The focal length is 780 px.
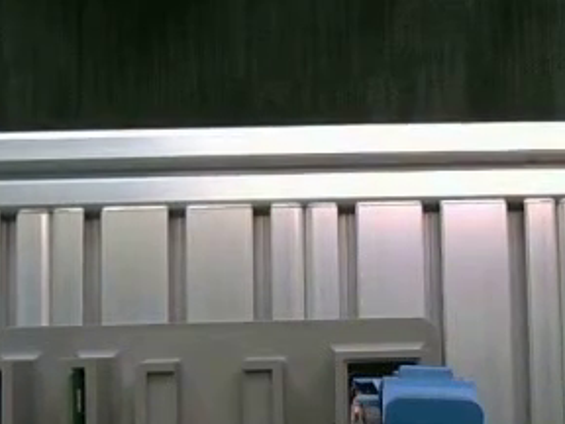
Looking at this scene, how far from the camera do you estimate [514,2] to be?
125.0 cm

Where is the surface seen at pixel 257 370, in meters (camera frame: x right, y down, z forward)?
(-0.011, 0.070, 0.342)

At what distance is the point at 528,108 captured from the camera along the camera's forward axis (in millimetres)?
1214

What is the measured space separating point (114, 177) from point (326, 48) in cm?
92.2

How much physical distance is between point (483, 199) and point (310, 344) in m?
0.106

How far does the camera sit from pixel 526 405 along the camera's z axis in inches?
13.56

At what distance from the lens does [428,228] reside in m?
0.364

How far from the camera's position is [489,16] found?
49.14 inches

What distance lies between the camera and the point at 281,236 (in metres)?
0.366

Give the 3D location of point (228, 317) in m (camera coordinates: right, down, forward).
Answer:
(-0.024, 0.049, 0.361)

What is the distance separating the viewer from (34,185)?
380 mm

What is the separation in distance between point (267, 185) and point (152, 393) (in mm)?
109

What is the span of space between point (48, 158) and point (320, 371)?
16.2cm

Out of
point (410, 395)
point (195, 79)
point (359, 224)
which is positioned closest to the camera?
point (410, 395)

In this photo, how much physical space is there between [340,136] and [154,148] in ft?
0.287

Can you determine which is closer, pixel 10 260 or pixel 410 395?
pixel 410 395

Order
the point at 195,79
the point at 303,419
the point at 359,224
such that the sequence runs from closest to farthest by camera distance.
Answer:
the point at 303,419
the point at 359,224
the point at 195,79

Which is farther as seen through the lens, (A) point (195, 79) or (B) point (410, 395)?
(A) point (195, 79)

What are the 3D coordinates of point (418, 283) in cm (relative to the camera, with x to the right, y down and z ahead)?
(6.4, 3.3, 35.6)

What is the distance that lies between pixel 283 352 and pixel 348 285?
0.144 feet

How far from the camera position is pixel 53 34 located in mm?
1298

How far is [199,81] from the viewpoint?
126.3 centimetres

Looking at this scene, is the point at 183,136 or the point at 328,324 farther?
the point at 183,136
